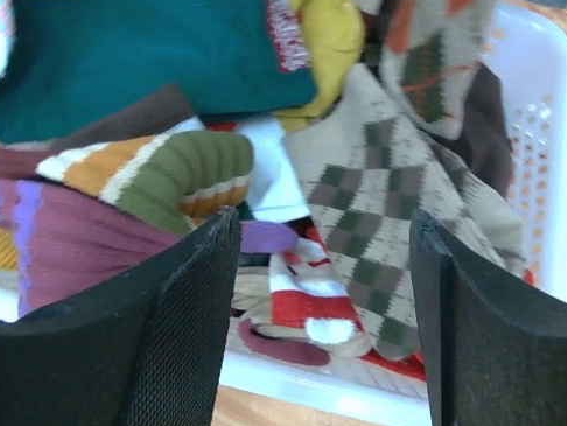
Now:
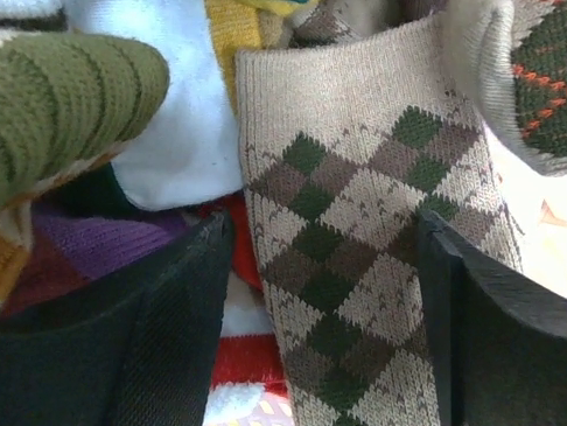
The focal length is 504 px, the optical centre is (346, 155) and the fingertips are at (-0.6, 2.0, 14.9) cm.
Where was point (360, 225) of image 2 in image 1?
[371, 204]
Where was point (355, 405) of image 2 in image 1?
[388, 310]
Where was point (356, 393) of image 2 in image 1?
[386, 303]
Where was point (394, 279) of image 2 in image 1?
[396, 230]
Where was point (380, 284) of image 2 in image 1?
[388, 235]
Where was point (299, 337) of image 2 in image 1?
[349, 277]
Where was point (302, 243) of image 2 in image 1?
[342, 224]
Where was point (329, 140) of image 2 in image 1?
[346, 162]
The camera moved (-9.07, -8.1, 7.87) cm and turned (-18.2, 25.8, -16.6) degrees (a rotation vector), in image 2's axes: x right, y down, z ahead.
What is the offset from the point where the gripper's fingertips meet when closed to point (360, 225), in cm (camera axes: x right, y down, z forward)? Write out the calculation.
Match in image 1: (371, 204)
Lens distortion: small
Corrected for the turn = (371, 204) rotated by (18.2, -25.8, 16.6) degrees = (140, 8)
Disparity in x = 140 - 360 = -220 px
Pixels from centre = 140 - 346 = -206 px
Depth = (focal length * move right - pixels from centre * move ahead) / disparity = (504 * (-9.07) - (-206) * 7.87) / (-220) = (-4571.28 - (-1621.22)) / (-220) = -2950.06 / (-220) = 13.4 cm
Right of the camera = (x - centre x) * depth / focal length = (360 - 346) * 13.4 / 504 = 0.4 cm
Down from the camera = (y - centre y) * depth / focal length = (225 - 155) * 13.4 / 504 = 1.9 cm
From the fingertips = (right, down, depth) - fingertips = (0.4, 1.9, 13.4) - (-0.6, 2.0, 14.9) = (1.0, -0.1, -1.5) cm
Between the fingers? maybe
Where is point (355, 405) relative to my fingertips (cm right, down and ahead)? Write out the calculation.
Match in image 1: (388, 310)
Lens distortion: small
Corrected for the turn = (388, 310) rotated by (18.2, -25.8, 16.6) degrees = (132, 122)
Disparity in y = 122 - 405 = -283 px
Pixels from centre = 122 - 155 = -33 px
Depth = (focal length * move down - pixels from centre * move ahead) / disparity = (504 * (-8.1) - (-33) * 7.87) / (-283) = (-4082.4 - (-259.71)) / (-283) = -3822.69 / (-283) = 13.5 cm
Right of the camera = (x - centre x) * depth / focal length = (355 - 346) * 13.5 / 504 = 0.2 cm
Down from the camera = (y - centre y) * depth / focal length = (405 - 155) * 13.5 / 504 = 6.7 cm
From the fingertips = (right, down, depth) - fingertips = (0.2, 6.7, 13.5) - (-0.6, 2.0, 14.9) = (0.8, 4.7, -1.4) cm
Between the fingers? no
